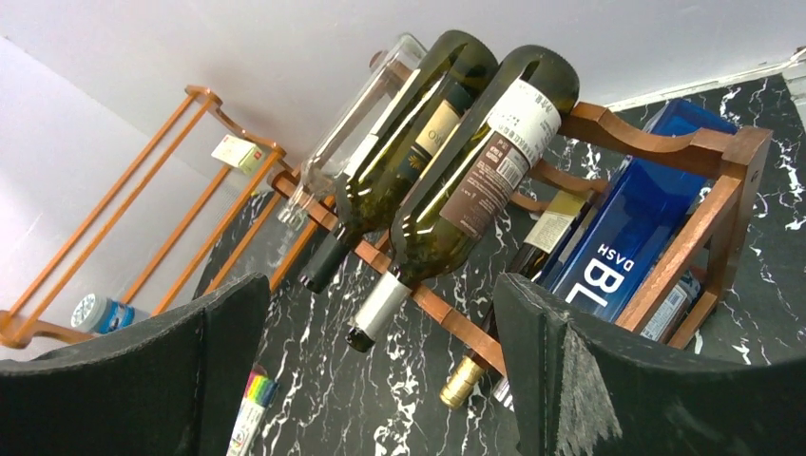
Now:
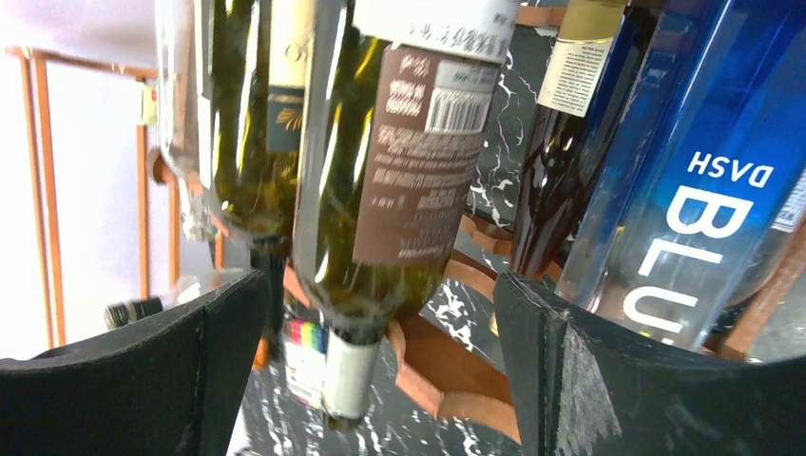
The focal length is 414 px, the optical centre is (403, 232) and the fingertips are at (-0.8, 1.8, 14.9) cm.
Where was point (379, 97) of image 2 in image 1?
[484, 149]
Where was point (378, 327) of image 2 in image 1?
[419, 276]
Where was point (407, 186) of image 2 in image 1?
[479, 190]
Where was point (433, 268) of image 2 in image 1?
[468, 243]
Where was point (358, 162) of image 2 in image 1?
[463, 170]
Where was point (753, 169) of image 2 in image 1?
[625, 260]
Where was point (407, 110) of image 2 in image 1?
[493, 159]
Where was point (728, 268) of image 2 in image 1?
[610, 310]
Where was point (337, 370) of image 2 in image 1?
[381, 297]
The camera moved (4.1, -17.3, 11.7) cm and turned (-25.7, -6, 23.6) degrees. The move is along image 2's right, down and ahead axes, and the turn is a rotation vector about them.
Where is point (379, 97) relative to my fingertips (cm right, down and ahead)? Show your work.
In image 1: (484, 149)
Lens distortion: small
Without the rotation = (484, 149) rotated by (25.7, 6, -23.6) degrees = (459, -127)
Disparity in y = -127 - 97 = -224 px
Pixels from centre = -127 - 232 = -359 px
Depth = (focal length * move down - pixels from centre * move ahead) / disparity = (414 * (-17.3) - (-359) * 11.7) / (-224) = (-7162.2 - (-4200.3)) / (-224) = -2961.9 / (-224) = 13.2 cm
Right of the camera = (x - centre x) * depth / focal length = (379 - 403) * 13.2 / 414 = -0.8 cm
Down from the camera = (y - centre y) * depth / focal length = (97 - 232) * 13.2 / 414 = -4.3 cm
Offset = (right, down, depth) - fingertips = (-0.8, -4.3, 13.2) - (-0.8, 1.8, 14.9) = (0.0, -6.1, -1.7) cm
Between the fingers? no
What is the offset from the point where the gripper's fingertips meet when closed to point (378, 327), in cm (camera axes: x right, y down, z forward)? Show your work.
In image 1: (419, 276)
Lens distortion: small
Without the rotation = (419, 276) rotated by (25.7, 6, -23.6) degrees = (442, 68)
Disparity in y = 68 - 327 = -259 px
Pixels from centre = 68 - 232 = -164 px
Depth = (focal length * move down - pixels from centre * move ahead) / disparity = (414 * (-17.3) - (-164) * 11.7) / (-259) = (-7162.2 - (-1918.8)) / (-259) = -5243.4 / (-259) = 20.2 cm
Right of the camera = (x - centre x) * depth / focal length = (378 - 403) * 20.2 / 414 = -1.2 cm
Down from the camera = (y - centre y) * depth / focal length = (327 - 232) * 20.2 / 414 = 4.6 cm
Offset = (right, down, depth) - fingertips = (-1.2, 4.6, 20.2) - (-0.8, 1.8, 14.9) = (-0.4, 2.8, 5.3) cm
Between the fingers? no
